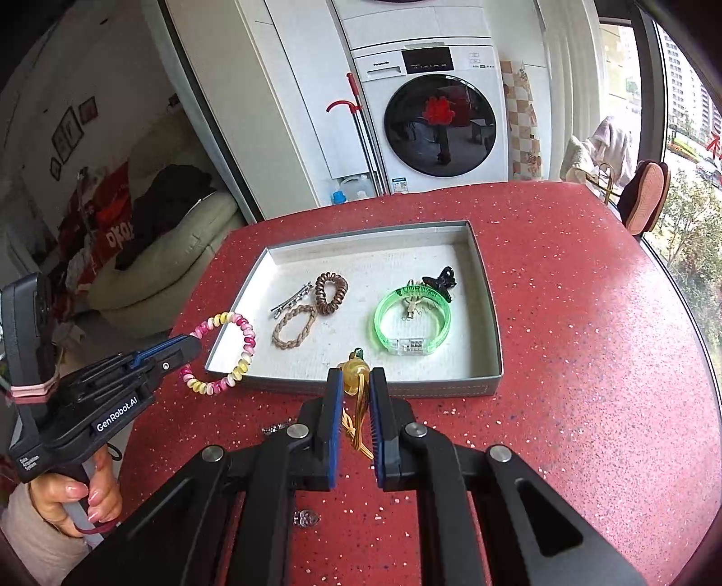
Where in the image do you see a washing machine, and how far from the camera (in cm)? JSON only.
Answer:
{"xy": [432, 117], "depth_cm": 92.8}

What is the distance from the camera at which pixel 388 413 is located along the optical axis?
8.1cm

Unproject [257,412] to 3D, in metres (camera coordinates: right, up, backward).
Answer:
(-0.098, -0.107, -0.258)

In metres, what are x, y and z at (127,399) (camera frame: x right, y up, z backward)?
(-0.125, -0.051, -0.110)

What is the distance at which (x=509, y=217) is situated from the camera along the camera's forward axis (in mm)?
349

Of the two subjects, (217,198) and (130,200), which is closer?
(217,198)

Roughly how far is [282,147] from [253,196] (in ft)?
0.87

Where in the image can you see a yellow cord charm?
(353,376)

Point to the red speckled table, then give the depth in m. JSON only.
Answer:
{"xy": [587, 360], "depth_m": 0.189}

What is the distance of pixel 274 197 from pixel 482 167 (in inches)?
36.84

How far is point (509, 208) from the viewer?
0.36m

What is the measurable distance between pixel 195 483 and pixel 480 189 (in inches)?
20.12

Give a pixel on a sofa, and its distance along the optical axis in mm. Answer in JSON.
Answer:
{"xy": [172, 258], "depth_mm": 859}

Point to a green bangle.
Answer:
[412,321]

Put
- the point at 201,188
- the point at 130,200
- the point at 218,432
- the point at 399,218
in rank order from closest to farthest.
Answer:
the point at 218,432, the point at 399,218, the point at 201,188, the point at 130,200

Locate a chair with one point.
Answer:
[644,198]

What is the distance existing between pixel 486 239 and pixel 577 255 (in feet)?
0.43

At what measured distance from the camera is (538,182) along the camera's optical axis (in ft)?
1.27

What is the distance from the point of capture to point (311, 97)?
3.084ft

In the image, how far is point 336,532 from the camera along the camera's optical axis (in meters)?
0.17

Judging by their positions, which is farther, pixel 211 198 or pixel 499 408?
pixel 211 198

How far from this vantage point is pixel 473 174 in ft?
3.60

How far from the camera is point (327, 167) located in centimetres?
121.5
